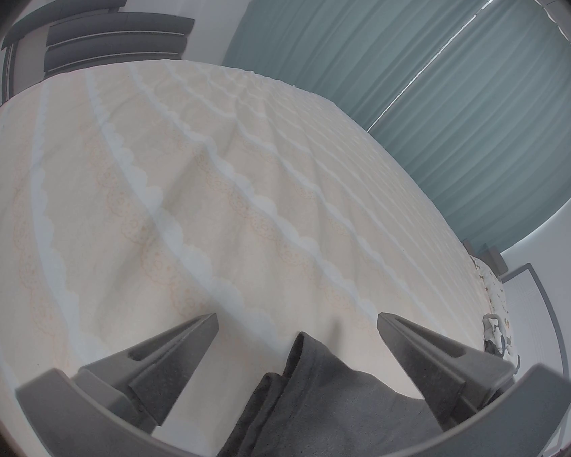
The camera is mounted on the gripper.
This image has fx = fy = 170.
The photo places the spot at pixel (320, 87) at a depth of 1.157 m.
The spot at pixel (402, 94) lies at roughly 0.895 m from the camera.
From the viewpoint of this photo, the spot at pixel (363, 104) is 1.076 m away.
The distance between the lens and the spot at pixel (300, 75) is 1.171 m.
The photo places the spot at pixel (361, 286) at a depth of 0.160 m.
